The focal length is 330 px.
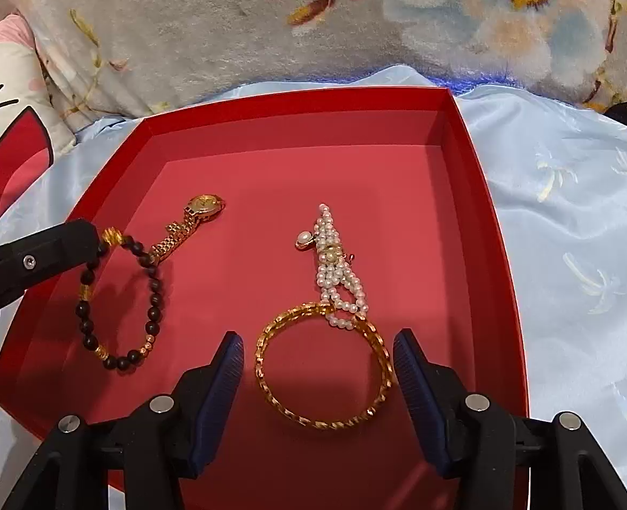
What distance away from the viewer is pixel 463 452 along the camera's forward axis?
61 mm

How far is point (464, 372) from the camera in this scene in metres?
0.131

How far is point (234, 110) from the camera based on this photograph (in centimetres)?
22.6

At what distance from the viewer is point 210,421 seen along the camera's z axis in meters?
0.077

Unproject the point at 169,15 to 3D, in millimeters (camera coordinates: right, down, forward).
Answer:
(-155, -256, 263)

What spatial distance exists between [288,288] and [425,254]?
76mm

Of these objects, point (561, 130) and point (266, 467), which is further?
point (561, 130)

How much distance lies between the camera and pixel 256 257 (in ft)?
0.622

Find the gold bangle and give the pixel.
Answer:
[324, 368]

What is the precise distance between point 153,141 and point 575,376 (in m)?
0.336

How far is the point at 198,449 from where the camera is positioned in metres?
0.066

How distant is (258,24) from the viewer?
27.2cm

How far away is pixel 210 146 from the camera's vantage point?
10.00 inches

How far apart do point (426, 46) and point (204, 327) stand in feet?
0.988

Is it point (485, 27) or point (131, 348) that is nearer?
point (131, 348)

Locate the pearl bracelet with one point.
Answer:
(335, 271)

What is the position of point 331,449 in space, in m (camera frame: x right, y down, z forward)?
(0.007, 0.081, 0.122)

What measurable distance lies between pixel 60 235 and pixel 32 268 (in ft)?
0.062

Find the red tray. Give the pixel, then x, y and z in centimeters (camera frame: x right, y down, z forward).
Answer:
[477, 196], at (7.7, -2.8, 14.1)

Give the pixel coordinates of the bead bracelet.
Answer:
(120, 303)

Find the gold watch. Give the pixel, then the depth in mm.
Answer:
(187, 228), 208 mm
